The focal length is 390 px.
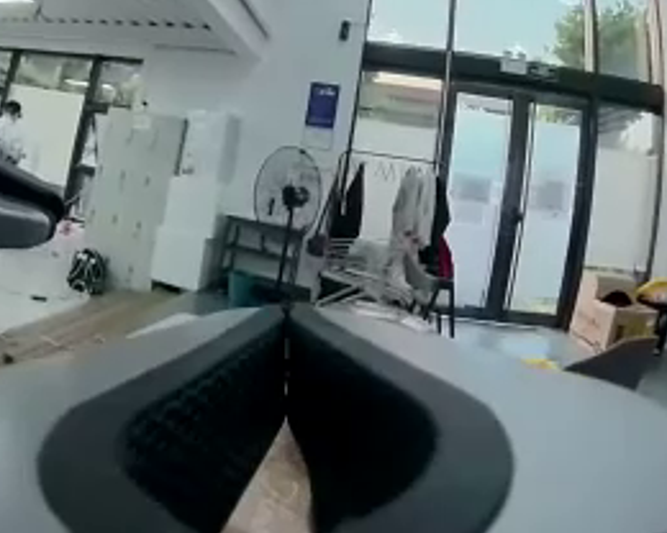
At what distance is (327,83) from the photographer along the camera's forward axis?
3.486 meters

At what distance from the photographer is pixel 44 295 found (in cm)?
301.7

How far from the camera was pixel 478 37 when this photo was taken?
11.547 ft

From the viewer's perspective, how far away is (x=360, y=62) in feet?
11.267

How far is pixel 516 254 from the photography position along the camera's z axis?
13.144 ft

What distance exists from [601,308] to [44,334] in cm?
444.2

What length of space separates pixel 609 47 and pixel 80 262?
19.831 ft

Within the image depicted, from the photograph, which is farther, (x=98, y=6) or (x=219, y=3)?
(x=98, y=6)

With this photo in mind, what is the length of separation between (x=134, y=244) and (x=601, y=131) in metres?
4.967

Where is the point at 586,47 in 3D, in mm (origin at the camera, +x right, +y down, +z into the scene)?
(2907, -2175, 3455)

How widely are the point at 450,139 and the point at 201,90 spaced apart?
2676 millimetres

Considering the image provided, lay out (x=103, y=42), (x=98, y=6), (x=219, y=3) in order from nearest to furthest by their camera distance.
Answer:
(x=219, y=3) < (x=98, y=6) < (x=103, y=42)

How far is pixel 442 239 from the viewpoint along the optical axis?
11.736 feet

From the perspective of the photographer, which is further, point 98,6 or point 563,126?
point 563,126

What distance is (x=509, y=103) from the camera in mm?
3670

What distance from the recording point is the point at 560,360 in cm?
335.9

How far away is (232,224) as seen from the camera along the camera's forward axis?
3716 mm

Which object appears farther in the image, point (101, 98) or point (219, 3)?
point (101, 98)

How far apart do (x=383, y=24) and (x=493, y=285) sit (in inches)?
118.33

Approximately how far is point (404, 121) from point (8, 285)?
4104 millimetres

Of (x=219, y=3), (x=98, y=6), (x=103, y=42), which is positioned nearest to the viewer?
(x=219, y=3)

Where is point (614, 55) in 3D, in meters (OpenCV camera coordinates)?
(3.288, -2.094, 3.468)

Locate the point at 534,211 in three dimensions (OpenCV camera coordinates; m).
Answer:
(2.101, -0.468, 3.885)
